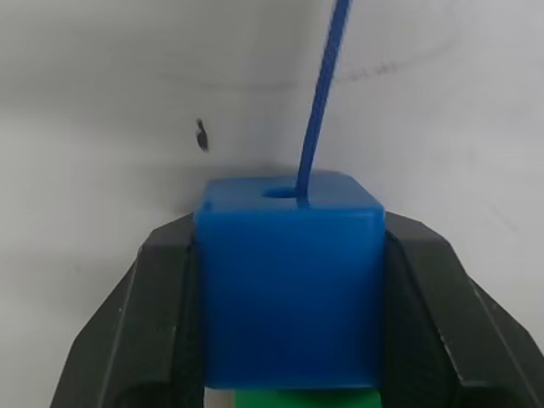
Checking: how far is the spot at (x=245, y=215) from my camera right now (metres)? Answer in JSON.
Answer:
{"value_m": 0.076}
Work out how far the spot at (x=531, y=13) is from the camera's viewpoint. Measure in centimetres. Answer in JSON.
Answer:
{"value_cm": 9.7}
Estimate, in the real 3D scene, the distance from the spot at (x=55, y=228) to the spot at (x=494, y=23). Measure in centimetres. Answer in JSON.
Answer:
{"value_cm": 10.0}
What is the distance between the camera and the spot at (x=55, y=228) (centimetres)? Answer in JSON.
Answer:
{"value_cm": 11.0}
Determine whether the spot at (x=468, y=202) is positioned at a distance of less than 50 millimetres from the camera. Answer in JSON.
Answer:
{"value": false}
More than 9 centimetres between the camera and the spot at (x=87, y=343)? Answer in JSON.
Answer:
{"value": false}
